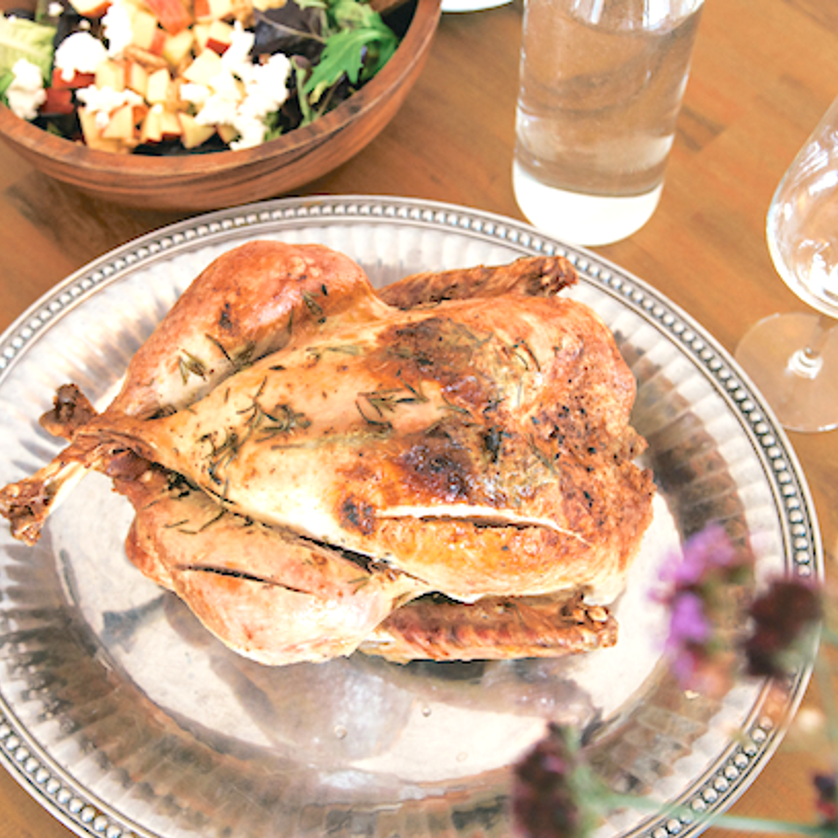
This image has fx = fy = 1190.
Estimate the camera's range to the roasted turkey. Give it in millimetres.
=> 479mm
What length does the roasted turkey have? Give it in millimetres.
=> 259mm
